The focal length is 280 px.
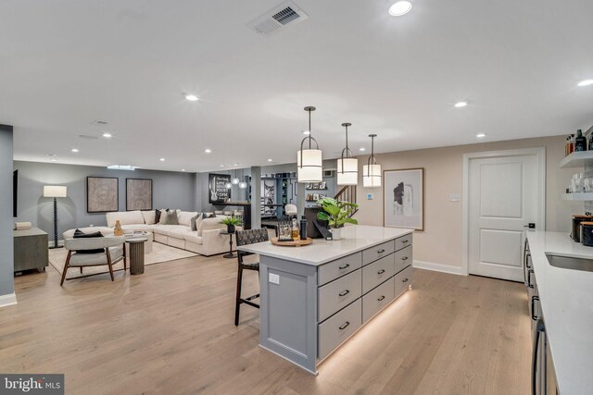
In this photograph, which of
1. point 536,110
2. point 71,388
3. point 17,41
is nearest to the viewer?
point 17,41

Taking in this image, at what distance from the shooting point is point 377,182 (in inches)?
153

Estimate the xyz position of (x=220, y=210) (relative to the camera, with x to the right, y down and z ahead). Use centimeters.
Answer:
(-296, 50, 1087)

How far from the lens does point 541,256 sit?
2406 millimetres

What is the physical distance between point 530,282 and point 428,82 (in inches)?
83.6

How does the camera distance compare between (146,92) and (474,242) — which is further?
(474,242)

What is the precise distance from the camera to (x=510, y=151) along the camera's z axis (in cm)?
439

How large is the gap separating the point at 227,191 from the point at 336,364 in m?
9.89

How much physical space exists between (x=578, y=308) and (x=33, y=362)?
3753mm

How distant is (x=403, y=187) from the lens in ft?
17.8

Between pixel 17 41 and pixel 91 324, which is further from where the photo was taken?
pixel 91 324

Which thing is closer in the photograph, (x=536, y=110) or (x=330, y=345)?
(x=330, y=345)

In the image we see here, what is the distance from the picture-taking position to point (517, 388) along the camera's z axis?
2.04 m

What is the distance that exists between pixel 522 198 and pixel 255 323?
14.4 ft

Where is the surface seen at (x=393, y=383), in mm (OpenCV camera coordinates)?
(723, 1391, 2098)

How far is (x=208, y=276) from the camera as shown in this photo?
4.79 meters

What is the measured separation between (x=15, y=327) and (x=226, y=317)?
2187mm

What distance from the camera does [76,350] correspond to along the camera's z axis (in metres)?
2.52

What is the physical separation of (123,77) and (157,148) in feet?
11.1

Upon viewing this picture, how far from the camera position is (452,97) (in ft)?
8.23

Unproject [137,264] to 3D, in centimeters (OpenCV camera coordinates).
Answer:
(-278, 117, 491)

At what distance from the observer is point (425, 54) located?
1732mm

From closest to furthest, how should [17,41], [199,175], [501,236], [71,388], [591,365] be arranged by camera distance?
[591,365], [17,41], [71,388], [501,236], [199,175]
